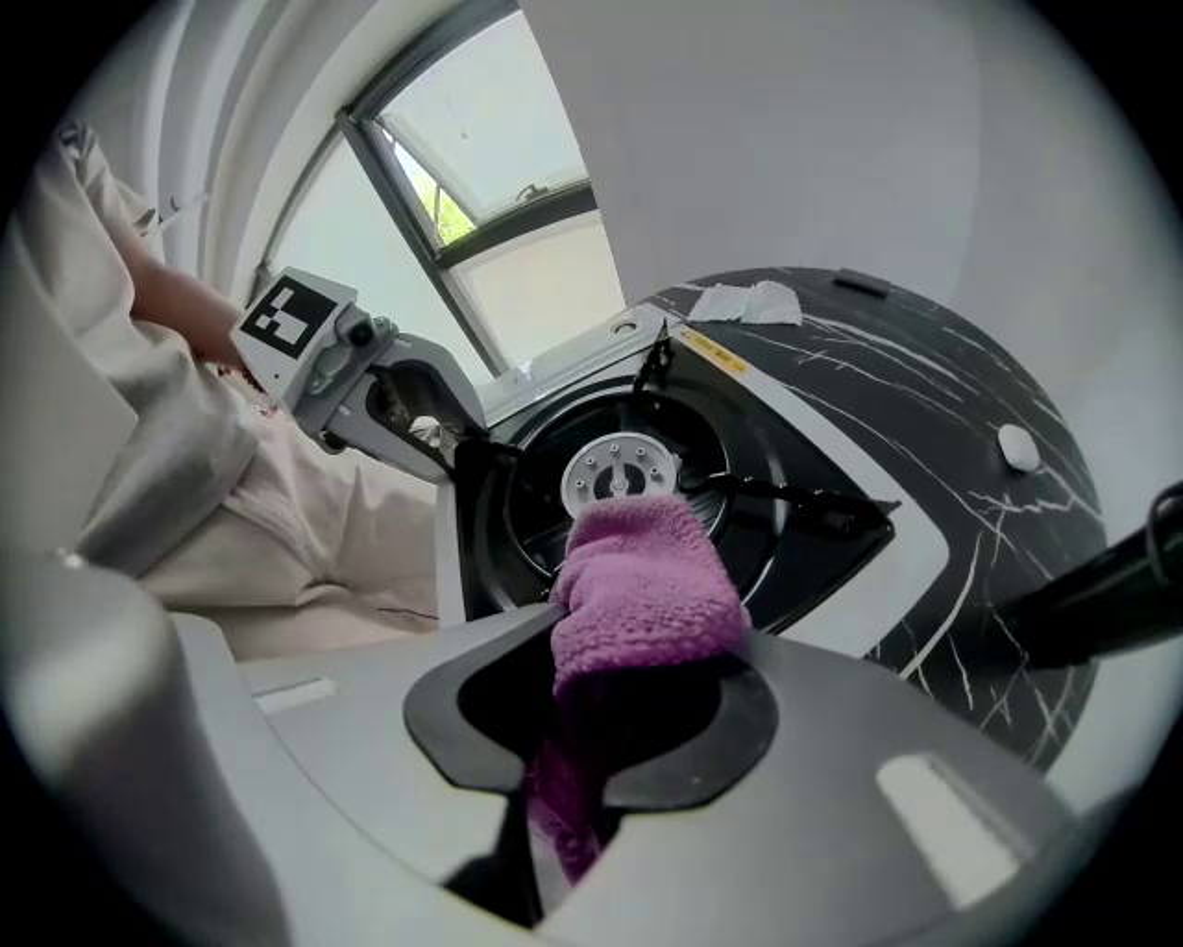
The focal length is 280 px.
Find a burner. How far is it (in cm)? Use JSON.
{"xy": [620, 479], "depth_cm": 16.8}
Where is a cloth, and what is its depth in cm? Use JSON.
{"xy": [636, 581], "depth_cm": 7.7}
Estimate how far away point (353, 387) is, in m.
0.160
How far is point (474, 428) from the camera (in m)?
0.197
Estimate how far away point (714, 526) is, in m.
0.119
